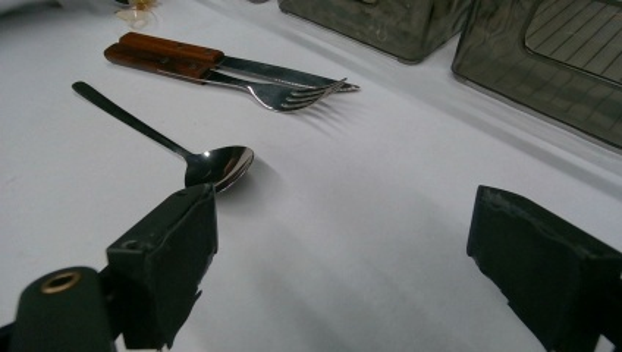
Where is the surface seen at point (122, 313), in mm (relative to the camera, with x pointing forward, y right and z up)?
(61, -36, -26)

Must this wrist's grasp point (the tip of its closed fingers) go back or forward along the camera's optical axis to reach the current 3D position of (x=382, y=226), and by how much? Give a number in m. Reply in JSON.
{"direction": "forward", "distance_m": 0.034}

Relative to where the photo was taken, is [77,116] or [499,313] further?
[77,116]

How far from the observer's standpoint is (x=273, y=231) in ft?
0.493

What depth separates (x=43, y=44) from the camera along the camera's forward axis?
28.9 centimetres

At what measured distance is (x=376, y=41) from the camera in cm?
22.8

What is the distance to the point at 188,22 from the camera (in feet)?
0.952

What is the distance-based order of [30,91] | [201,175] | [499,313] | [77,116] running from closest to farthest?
[499,313] < [201,175] < [77,116] < [30,91]

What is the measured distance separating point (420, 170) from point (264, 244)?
8.7 cm

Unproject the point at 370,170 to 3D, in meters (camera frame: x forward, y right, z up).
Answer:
(0.167, 0.032, 0.003)

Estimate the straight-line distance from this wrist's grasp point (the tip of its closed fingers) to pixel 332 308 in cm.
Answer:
4.7

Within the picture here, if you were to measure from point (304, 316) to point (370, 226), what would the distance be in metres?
0.049

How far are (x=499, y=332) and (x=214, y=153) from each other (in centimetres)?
15.1

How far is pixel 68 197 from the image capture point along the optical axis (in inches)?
6.89

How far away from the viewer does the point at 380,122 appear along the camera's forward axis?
0.617 ft

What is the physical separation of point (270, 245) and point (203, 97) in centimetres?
12.6

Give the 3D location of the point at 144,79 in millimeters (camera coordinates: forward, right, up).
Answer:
(239, -125, 73)

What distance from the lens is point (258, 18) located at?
0.283 m

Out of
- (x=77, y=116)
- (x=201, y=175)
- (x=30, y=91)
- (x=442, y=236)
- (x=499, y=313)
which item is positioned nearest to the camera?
(x=499, y=313)

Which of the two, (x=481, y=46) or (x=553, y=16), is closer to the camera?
(x=481, y=46)

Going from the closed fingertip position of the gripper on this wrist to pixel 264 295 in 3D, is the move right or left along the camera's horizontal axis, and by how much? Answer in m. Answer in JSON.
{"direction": "left", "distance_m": 0.028}

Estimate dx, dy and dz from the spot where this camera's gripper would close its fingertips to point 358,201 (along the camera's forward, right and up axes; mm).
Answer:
(44, 15, -4)

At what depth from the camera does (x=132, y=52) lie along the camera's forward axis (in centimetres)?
24.8

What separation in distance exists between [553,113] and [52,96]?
1.096 ft

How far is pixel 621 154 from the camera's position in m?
0.159

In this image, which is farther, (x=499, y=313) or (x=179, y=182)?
(x=179, y=182)

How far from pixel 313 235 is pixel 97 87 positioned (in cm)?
20.9
